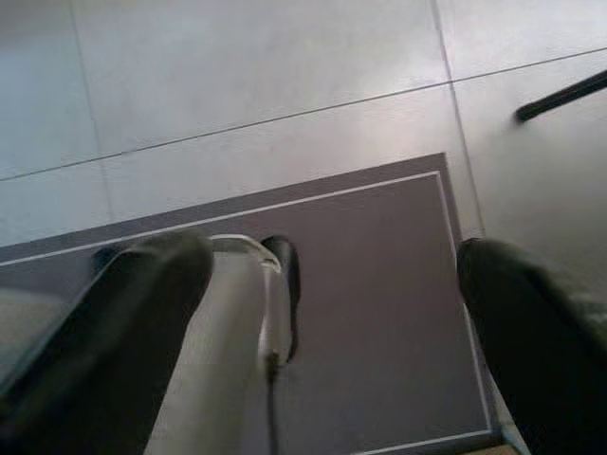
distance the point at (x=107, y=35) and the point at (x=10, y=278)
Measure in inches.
That's roughly 16.7 inches.

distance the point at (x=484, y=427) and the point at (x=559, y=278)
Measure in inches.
That's roughly 27.1 inches.

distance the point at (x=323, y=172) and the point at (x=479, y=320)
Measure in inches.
That's roughly 21.3 inches.

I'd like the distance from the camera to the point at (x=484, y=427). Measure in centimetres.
Around 62.2 centimetres.

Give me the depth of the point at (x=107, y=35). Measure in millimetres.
Depth: 613 millimetres.

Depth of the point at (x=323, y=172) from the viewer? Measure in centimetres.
The point at (x=323, y=172) sits about 61.9 centimetres away.

